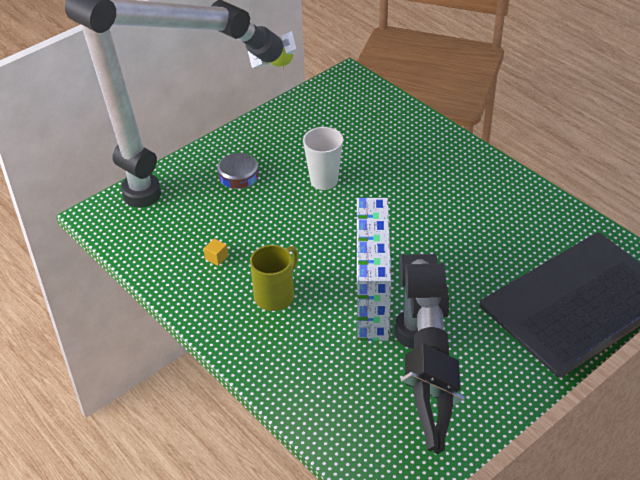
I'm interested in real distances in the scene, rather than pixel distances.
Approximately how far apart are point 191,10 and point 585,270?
2.969 ft

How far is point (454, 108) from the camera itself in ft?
9.92

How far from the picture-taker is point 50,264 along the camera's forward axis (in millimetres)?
2409

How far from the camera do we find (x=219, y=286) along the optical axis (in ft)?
6.31

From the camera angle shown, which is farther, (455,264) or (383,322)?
(455,264)

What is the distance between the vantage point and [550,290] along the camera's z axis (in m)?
1.88

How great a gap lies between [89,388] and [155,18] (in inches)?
49.20

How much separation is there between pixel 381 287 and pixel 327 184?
0.44 metres

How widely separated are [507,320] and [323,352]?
0.34 m

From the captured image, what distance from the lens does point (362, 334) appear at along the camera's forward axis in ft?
5.93

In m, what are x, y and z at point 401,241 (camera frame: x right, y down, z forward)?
(0.162, 0.003, 1.997)

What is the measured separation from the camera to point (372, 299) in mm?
1740

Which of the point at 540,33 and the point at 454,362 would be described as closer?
the point at 454,362

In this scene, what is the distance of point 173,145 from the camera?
8.125ft

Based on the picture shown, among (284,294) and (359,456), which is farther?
(284,294)

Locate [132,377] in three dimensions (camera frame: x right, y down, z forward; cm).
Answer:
(-53.2, 39.0, 286.1)

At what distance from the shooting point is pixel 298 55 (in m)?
2.61

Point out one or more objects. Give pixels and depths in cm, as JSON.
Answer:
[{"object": "can", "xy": [238, 170], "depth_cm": 210.8}, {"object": "mug", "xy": [273, 285], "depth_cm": 182.7}]
